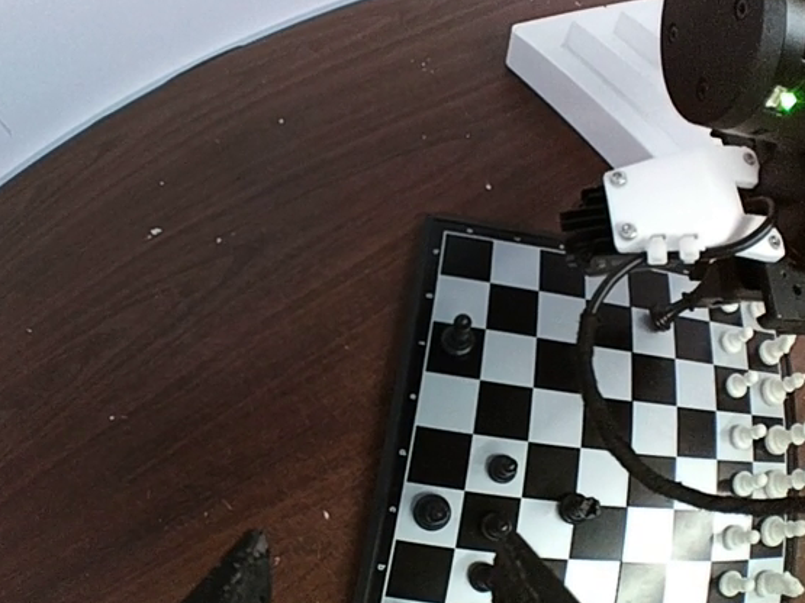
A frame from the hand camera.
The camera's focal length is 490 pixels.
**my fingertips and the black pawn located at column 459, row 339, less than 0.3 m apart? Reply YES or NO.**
YES

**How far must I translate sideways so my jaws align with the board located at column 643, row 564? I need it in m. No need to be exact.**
right by 0.15

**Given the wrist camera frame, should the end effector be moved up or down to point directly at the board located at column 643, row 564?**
down

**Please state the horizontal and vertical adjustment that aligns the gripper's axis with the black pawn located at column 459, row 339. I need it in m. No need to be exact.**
right by 0.04; down by 0.04

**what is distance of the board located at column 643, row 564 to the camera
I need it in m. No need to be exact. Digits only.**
0.22

